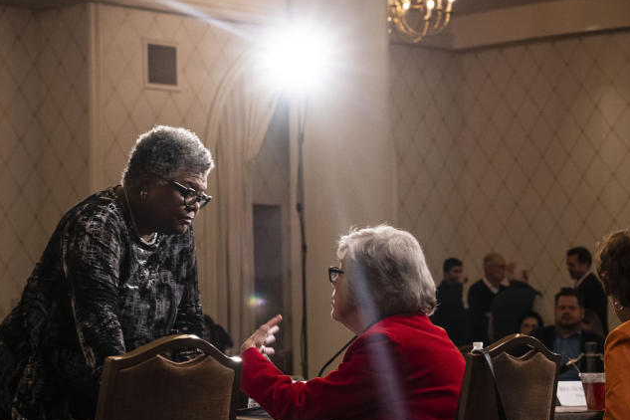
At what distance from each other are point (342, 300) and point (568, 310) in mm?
4157

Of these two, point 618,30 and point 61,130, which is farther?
point 618,30

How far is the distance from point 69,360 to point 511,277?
25.9ft

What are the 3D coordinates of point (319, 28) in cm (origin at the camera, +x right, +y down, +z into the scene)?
(2, -91, 580)

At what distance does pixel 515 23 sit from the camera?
34.2 feet

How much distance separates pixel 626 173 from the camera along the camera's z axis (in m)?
10.1

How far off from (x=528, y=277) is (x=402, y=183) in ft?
4.64

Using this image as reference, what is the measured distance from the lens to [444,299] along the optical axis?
319 inches

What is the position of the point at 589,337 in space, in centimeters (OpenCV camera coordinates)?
(165, 77, 697)

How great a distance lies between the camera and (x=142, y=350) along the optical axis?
7.65 feet

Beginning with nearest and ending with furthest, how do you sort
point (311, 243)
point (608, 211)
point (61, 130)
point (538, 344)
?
point (538, 344) < point (311, 243) < point (61, 130) < point (608, 211)

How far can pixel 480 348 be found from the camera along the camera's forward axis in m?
2.59

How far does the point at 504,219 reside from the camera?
34.9 ft

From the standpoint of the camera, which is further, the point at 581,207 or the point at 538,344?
the point at 581,207

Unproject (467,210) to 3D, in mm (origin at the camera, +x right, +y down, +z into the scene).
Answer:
(1420, 5, 10828)

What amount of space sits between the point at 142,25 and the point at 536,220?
4012mm

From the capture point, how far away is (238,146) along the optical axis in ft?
30.4

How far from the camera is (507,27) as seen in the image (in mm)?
10465

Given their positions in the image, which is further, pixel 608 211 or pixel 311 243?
pixel 608 211

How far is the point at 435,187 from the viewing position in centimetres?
1065

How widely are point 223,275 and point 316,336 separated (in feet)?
10.1

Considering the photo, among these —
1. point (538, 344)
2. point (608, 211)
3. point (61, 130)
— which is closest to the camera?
point (538, 344)

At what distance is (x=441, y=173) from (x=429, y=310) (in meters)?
8.09
